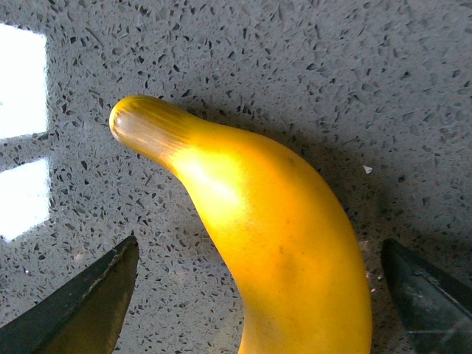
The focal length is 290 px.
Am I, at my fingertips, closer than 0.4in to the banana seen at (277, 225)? No
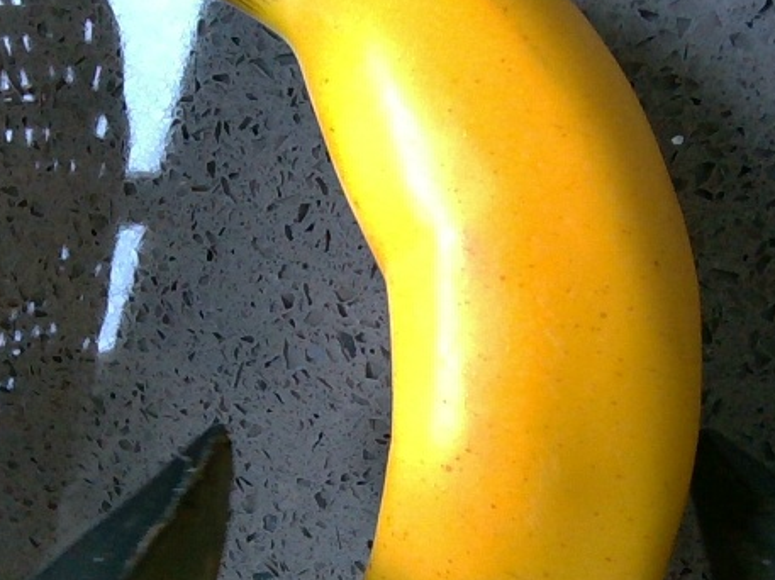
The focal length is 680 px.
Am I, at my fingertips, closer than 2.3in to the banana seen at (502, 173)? Yes
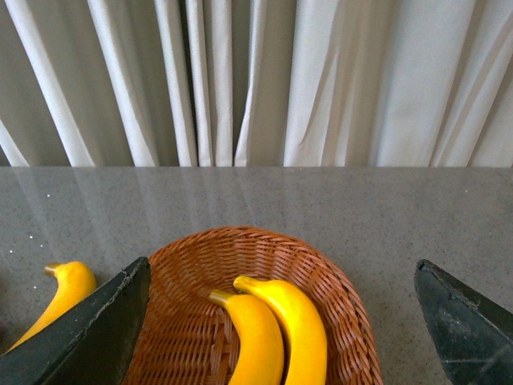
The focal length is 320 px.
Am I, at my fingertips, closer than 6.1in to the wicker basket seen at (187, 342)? No
